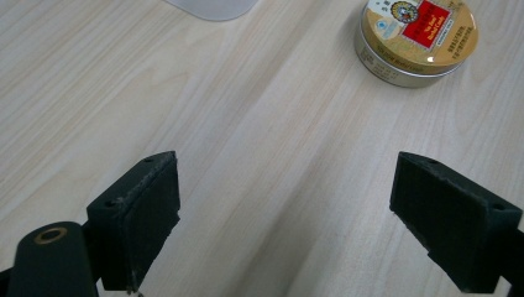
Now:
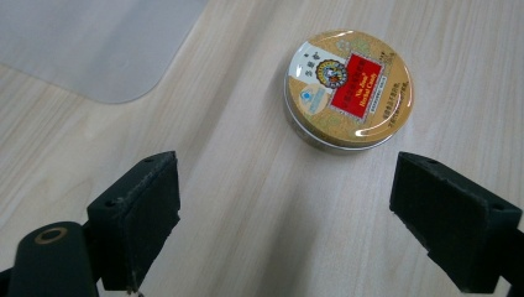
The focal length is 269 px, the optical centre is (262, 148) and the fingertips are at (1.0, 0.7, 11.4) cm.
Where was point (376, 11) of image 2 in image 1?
out of view
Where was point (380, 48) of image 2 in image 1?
out of view
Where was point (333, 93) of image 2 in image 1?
[404, 26]
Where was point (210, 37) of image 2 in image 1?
out of view
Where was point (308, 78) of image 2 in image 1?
[383, 12]
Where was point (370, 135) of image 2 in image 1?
[435, 61]
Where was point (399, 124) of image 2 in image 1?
[461, 58]
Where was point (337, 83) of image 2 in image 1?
[408, 19]
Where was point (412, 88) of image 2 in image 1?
[476, 34]
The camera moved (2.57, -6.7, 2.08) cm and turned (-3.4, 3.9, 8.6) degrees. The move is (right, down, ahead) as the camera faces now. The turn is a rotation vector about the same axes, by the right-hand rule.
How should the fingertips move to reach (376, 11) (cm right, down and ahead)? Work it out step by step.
Same point in image 1: out of view, so can't triangulate
Depth ≈ 19.3 cm
Right of the camera = (x − centre x) × depth ÷ focal length = (376 − 262) × 19.3 ÷ 269 = 8.2 cm
Down from the camera = (y − centre y) × depth ÷ focal length = (11 − 148) × 19.3 ÷ 269 = -9.8 cm
From the fingertips = (right, down, depth) − fingertips = (8.2, -9.8, 19.3) − (1.0, 0.7, 11.4) = (7.2, -10.5, 7.9) cm
Would the fingertips close on that exact spot? no
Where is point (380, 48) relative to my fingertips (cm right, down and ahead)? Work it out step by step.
Same point in image 1: out of view, so can't triangulate
Depth ≈ 15.4 cm
Right of the camera = (x − centre x) × depth ÷ focal length = (380 − 262) × 15.4 ÷ 269 = 6.8 cm
Down from the camera = (y − centre y) × depth ÷ focal length = (48 − 148) × 15.4 ÷ 269 = -5.7 cm
From the fingertips = (right, down, depth) − fingertips = (6.8, -5.7, 15.4) − (1.0, 0.7, 11.4) = (5.8, -6.4, 4.0) cm
Would the fingertips close on that exact spot? no
